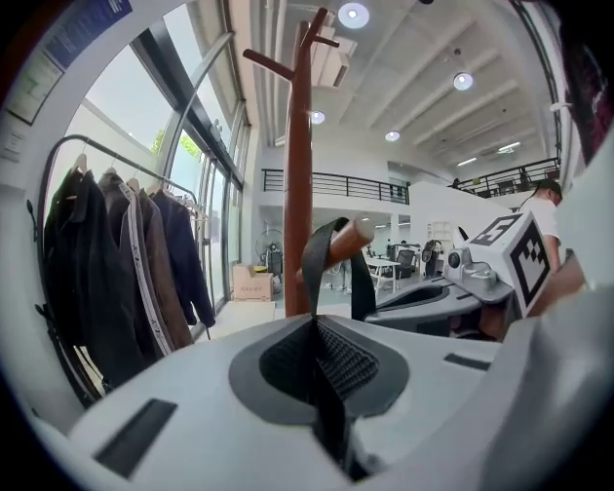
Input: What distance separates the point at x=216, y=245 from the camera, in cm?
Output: 221.9 cm
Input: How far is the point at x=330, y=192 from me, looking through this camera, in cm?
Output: 489.0 cm
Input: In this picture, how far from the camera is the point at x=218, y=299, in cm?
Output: 221.4 cm
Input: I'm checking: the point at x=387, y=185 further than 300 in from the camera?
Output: No
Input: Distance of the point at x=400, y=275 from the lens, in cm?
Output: 262.7 cm
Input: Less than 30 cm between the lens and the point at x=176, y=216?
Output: No
